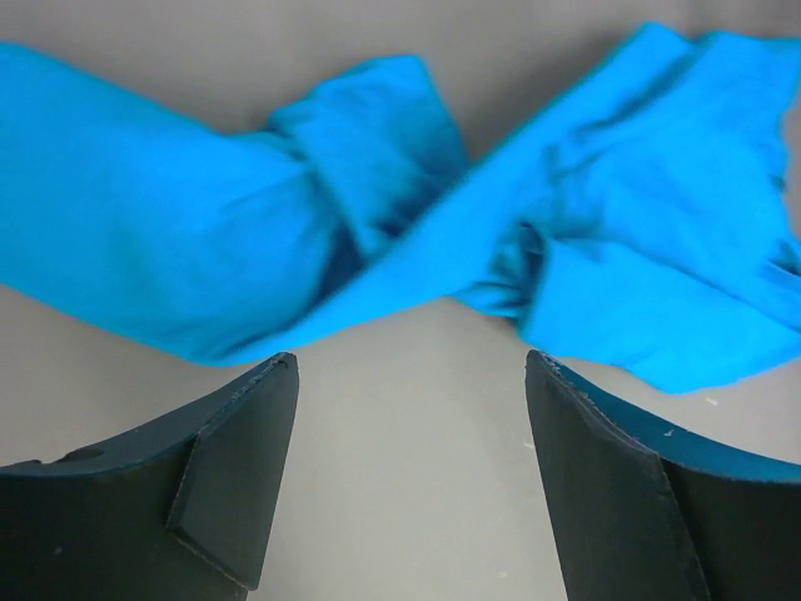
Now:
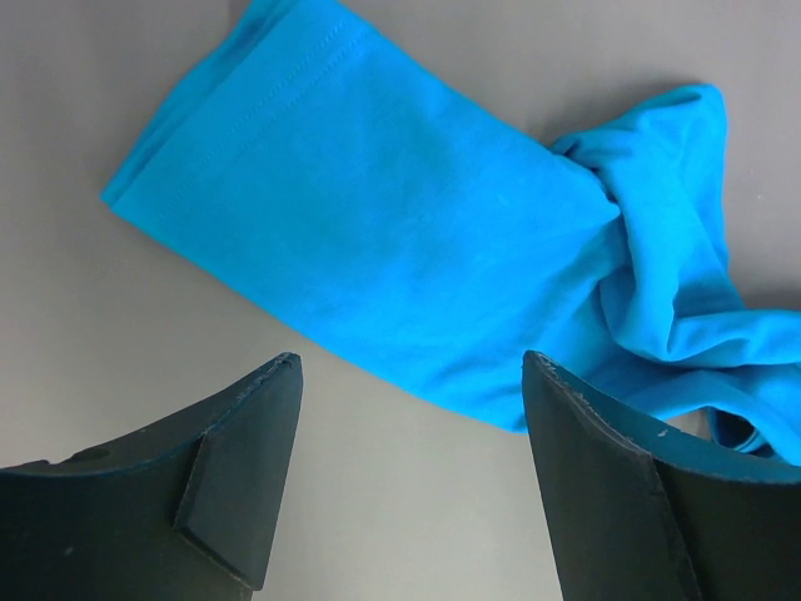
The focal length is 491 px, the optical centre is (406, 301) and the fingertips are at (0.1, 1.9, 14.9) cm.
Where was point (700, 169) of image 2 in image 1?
[397, 120]
